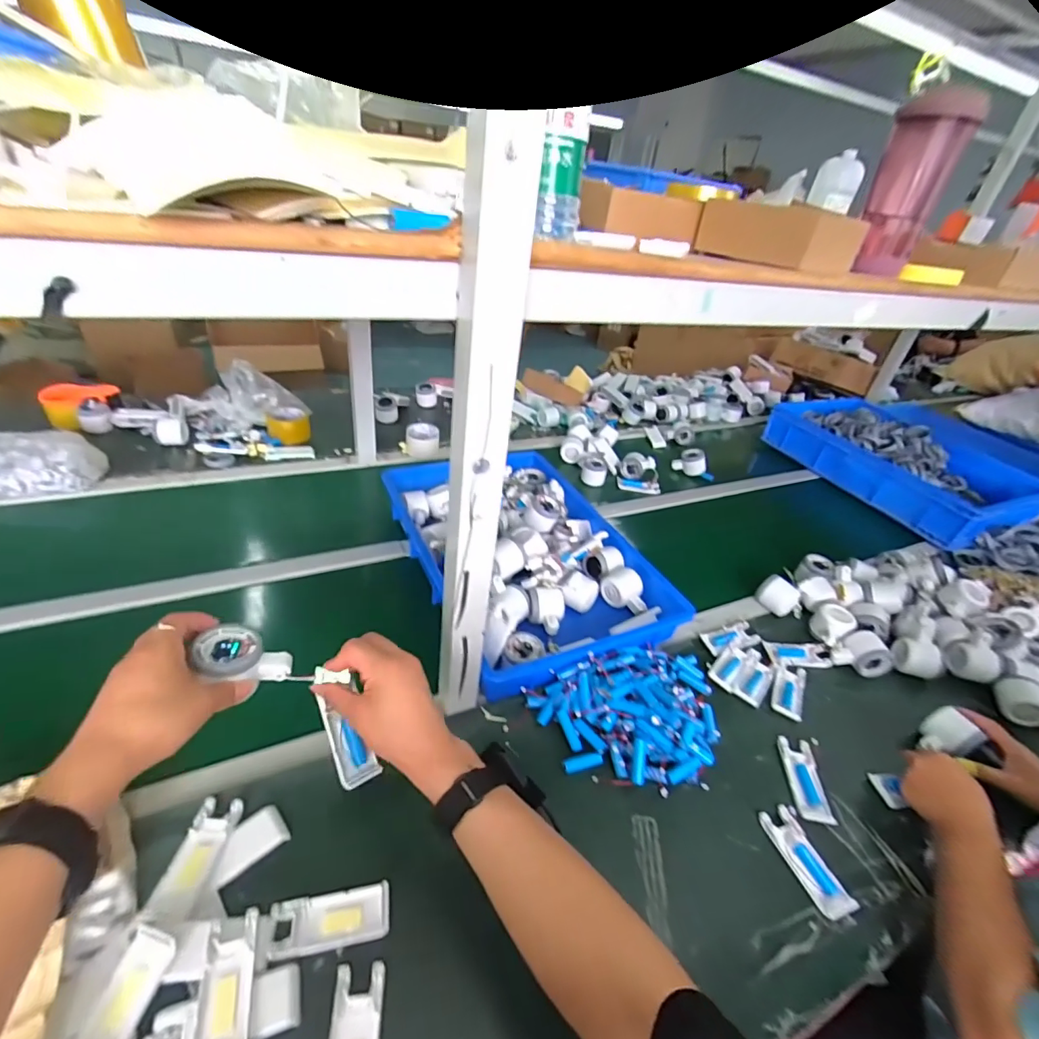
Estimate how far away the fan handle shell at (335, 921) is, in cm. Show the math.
Edge pixels: (267, 934), (390, 909)
True size: about 11.6 cm
Size in pixels = sqrt((390 - 267)^2 + (934 - 909)^2) = 126 px
Focal length: about 490 px
Distance from the camera = focal length * true size / size in pixels = 490 * 11.6 / 126 = 45.1 cm
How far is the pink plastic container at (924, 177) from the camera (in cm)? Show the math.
Edge pixels: (960, 84), (855, 272)
True size: about 28.4 cm
Size in pixels = sqrt((960 - 855)^2 + (272 - 84)^2) = 215 px
Distance from the camera = focal length * true size / size in pixels = 490 * 28.4 / 215 = 64.7 cm
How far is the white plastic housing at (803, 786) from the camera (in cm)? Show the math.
Edge pixels: (785, 736), (815, 823)
True size: about 11.5 cm
Size in pixels = sqrt((815 - 785)^2 + (823 - 736)^2) = 92 px
Distance from the camera = focal length * true size / size in pixels = 490 * 11.5 / 92 = 61.2 cm
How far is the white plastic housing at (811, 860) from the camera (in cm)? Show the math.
Edge pixels: (765, 811), (841, 919)
True size: about 14.9 cm
Size in pixels = sqrt((841 - 765)^2 + (919 - 811)^2) = 132 px
Distance from the camera = focal length * true size / size in pixels = 490 * 14.9 / 132 = 55.3 cm
